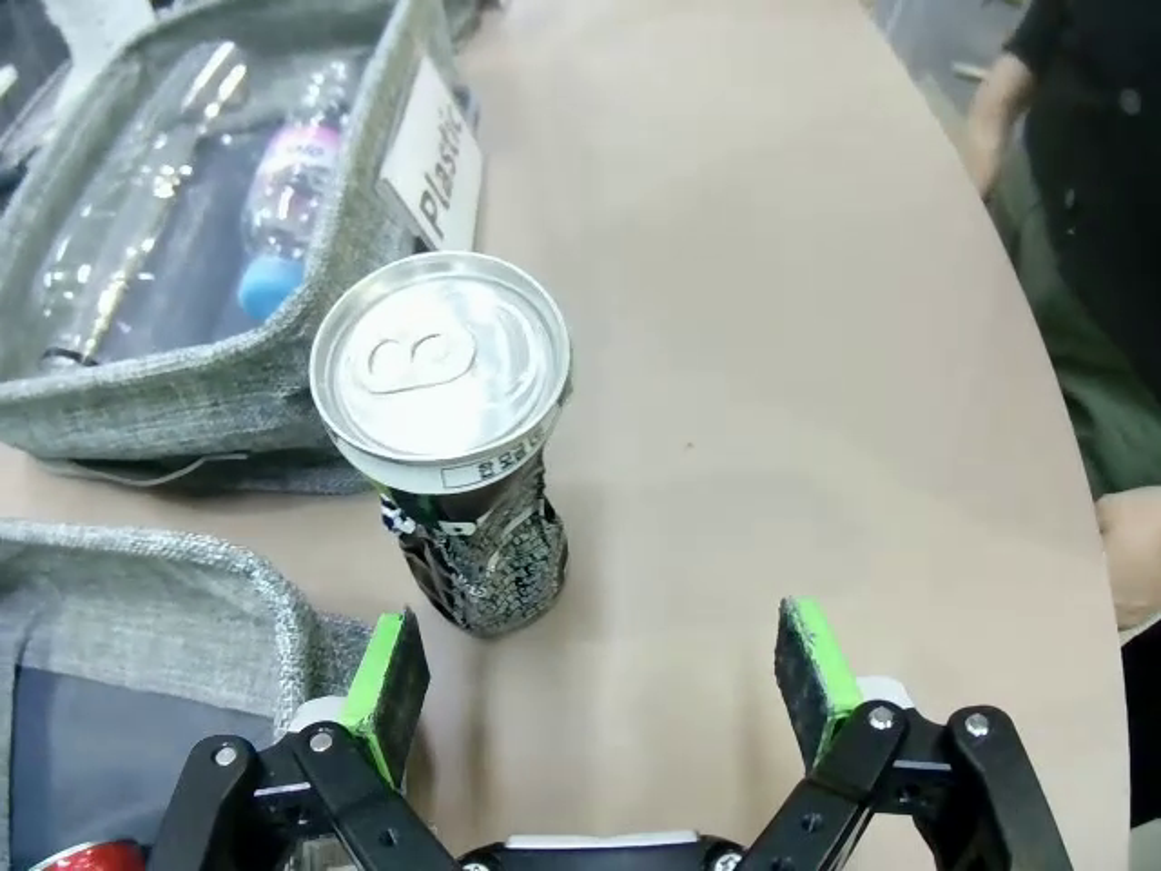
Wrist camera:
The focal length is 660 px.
Question: Please work out how wide the can at 441,362 is. I need it in centimetres. Answer in JSON.
Answer: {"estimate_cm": 4.3}

